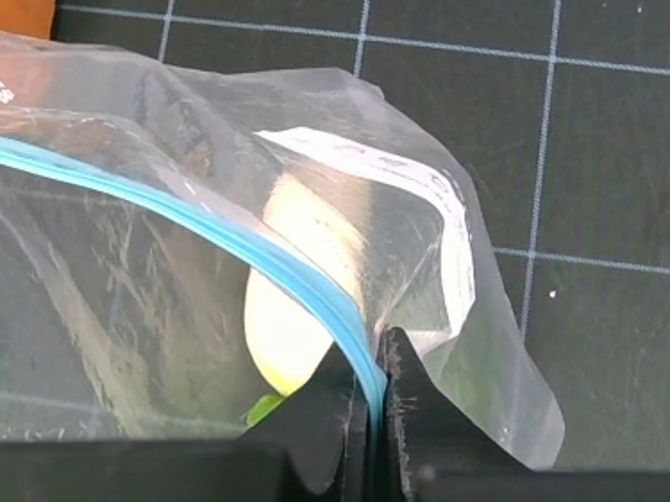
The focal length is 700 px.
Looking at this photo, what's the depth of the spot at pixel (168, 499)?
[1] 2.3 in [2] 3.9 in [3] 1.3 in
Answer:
[3]
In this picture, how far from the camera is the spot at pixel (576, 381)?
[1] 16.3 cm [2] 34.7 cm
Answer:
[2]
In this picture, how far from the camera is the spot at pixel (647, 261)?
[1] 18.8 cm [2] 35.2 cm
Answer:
[2]
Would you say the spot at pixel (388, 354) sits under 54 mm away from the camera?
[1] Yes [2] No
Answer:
[2]
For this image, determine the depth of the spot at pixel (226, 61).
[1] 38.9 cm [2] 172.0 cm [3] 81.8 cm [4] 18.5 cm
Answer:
[1]
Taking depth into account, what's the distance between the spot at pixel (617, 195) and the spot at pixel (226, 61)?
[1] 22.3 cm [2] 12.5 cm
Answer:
[1]
